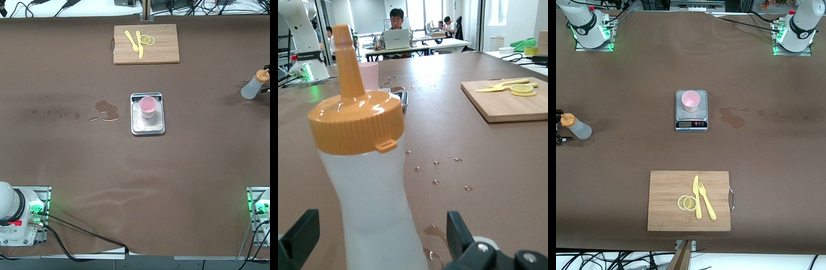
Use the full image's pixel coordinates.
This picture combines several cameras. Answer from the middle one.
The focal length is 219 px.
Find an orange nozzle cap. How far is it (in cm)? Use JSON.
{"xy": [356, 121], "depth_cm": 10.6}
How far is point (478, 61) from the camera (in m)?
1.209
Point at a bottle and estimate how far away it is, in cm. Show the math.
Pixel: (369, 196)
Edges: (321, 157), (404, 143)
Size in the image = sqrt((404 - 321)^2 + (157 - 143)^2) = 84 px
Real size ≈ 4.9 cm
Distance = focal length * real size / size in the image = 219 * 4.9 / 84 = 12.8 cm
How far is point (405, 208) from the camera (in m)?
0.144
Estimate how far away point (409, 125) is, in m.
0.494
